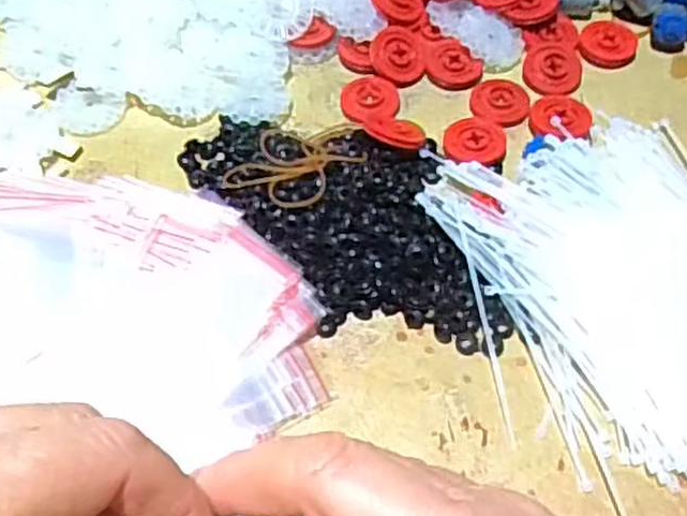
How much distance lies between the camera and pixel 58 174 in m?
0.388

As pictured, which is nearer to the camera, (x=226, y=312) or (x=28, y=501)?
(x=28, y=501)

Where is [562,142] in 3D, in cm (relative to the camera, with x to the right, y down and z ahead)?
(11.0, -5.8, 37.1)

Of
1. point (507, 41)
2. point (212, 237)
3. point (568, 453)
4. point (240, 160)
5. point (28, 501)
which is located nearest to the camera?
point (28, 501)

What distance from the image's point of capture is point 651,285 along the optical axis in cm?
33.6

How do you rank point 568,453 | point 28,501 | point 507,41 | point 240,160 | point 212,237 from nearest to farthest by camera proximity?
point 28,501
point 568,453
point 212,237
point 240,160
point 507,41

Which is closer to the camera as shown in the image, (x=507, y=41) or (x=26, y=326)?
(x=26, y=326)

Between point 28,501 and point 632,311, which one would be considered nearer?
point 28,501

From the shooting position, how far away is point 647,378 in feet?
1.030

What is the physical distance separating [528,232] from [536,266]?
0.017 meters

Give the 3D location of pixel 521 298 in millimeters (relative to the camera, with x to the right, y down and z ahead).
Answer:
(81, 18, 333)

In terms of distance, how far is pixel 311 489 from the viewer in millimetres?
163

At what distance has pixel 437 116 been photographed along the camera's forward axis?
1.316 ft

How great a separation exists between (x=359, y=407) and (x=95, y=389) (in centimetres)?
11.4

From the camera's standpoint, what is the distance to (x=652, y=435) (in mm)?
300

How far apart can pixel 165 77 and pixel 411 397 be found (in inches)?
8.88

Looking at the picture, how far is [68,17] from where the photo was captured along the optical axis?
43.3 centimetres

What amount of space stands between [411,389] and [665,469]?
0.107 meters

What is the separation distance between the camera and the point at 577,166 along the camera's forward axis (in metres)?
0.363

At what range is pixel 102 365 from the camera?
1.049 ft

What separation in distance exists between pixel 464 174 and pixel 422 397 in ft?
0.378

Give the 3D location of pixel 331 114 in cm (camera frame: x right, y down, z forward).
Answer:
(-0.7, -7.9, 40.7)

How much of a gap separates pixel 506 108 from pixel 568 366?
15.2 cm
